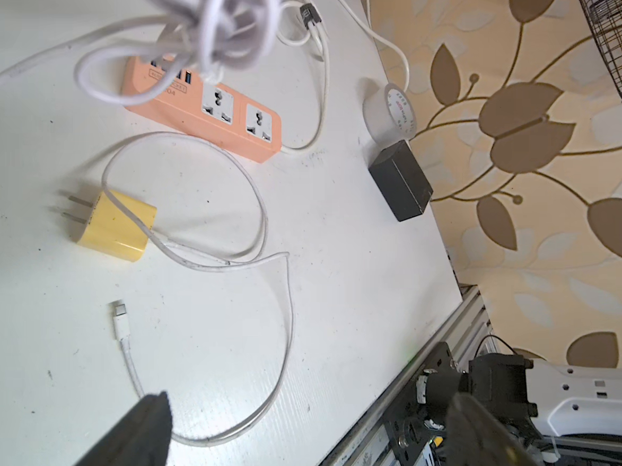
How far ahead along the tool axis is the yellow charger @ <115, 226> from the TCP?
Roughly 16.4 cm
Left/right offset of the yellow charger @ <115, 226> with respect to the end effector?
Left 14.0 cm
